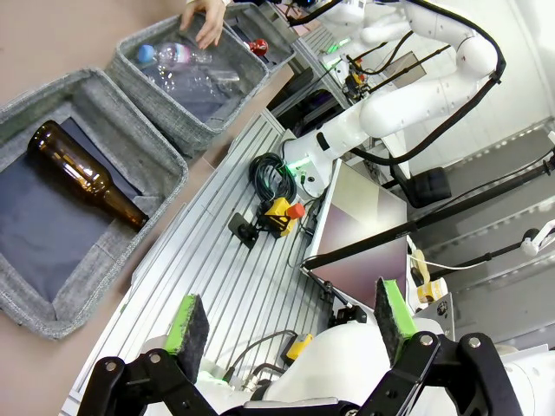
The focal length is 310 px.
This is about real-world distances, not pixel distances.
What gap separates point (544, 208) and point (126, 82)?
3.020 meters

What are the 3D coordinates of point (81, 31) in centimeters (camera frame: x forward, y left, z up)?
(41.7, 35.2, 32.6)

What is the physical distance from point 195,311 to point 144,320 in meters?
0.432

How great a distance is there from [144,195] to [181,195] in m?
0.061

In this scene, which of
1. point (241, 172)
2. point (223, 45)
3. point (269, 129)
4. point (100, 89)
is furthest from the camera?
point (269, 129)

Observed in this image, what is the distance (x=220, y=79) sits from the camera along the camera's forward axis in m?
0.648

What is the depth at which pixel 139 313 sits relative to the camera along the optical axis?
479 millimetres

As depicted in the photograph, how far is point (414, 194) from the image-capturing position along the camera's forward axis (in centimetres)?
232.5

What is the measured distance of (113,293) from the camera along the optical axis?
0.342 meters

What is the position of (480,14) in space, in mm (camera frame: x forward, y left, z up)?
(2013, -1866, 1825)

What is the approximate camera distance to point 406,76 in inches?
90.65

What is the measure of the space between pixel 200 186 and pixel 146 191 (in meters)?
0.104

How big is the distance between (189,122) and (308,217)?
618 mm

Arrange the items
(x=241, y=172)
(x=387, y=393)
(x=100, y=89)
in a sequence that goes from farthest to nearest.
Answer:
1. (x=241, y=172)
2. (x=100, y=89)
3. (x=387, y=393)

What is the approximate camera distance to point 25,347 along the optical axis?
0.233 meters

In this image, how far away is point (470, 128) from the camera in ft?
9.404

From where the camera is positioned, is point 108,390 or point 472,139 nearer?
point 108,390

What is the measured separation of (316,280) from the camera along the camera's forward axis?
81.3 centimetres

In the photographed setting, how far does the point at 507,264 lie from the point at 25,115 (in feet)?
9.160

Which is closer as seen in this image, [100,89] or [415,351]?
[415,351]

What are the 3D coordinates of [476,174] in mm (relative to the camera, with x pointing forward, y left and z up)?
(2934, -2170, 418)

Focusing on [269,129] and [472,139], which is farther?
[472,139]

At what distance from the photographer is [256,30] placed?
85.9 cm
